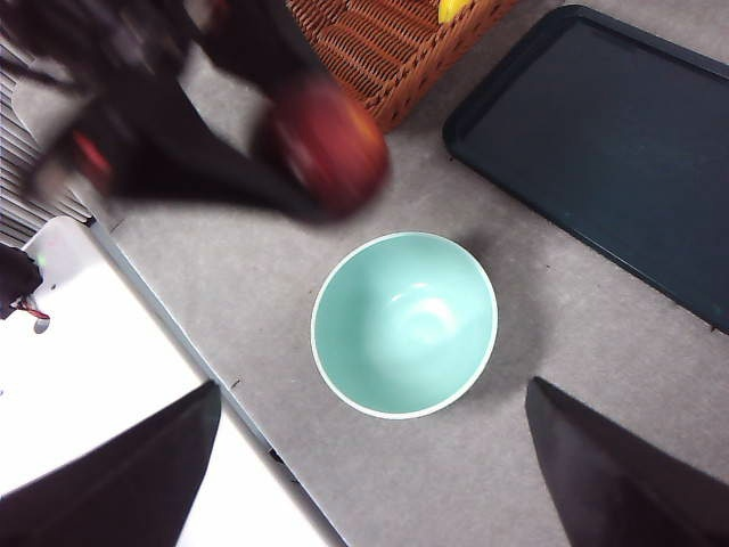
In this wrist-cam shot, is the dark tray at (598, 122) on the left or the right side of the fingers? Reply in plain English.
Right.
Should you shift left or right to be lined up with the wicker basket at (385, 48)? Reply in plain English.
Right for the wicker basket.
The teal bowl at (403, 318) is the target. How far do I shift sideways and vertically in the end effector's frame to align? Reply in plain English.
It's 0.9 in right and 3.8 in down.
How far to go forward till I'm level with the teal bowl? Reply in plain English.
Roughly 9.2 in ahead of the tips.
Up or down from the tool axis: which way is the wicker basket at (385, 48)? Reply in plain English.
It's up in the gripper's frame.
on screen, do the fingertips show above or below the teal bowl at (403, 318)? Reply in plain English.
In the picture, the fingertips are below the teal bowl at (403, 318).
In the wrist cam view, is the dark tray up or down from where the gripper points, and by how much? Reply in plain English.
Just 1.5 in up.
